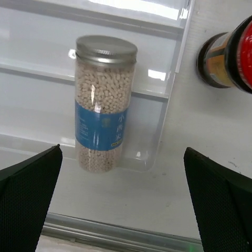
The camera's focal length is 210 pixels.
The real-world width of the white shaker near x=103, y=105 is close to 5.5 cm.
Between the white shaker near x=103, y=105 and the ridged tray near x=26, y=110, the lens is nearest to the white shaker.
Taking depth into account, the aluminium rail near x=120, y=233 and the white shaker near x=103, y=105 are 25.1 cm apart.
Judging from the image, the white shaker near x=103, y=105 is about 15.1 cm long.
